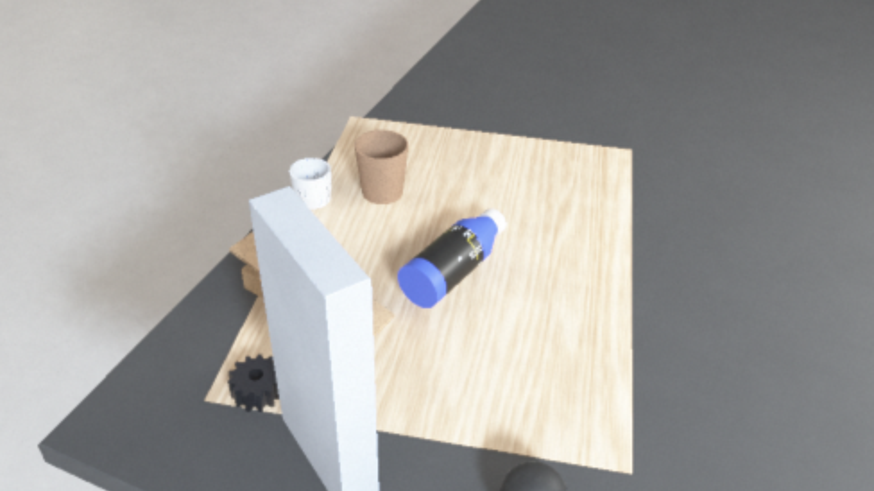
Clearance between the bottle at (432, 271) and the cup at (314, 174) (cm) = 16.2
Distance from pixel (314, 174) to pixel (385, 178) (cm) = 9.7
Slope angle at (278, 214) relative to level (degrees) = 0
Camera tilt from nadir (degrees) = 50
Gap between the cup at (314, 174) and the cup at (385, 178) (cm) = 3.1
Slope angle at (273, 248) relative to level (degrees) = 89
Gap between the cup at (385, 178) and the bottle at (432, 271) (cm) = 10.3
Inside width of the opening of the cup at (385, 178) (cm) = 5.9
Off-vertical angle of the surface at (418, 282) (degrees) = 1
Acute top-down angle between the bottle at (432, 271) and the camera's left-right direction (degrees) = 53
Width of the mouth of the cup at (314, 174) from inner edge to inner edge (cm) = 4.3
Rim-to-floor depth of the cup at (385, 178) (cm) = 6.3
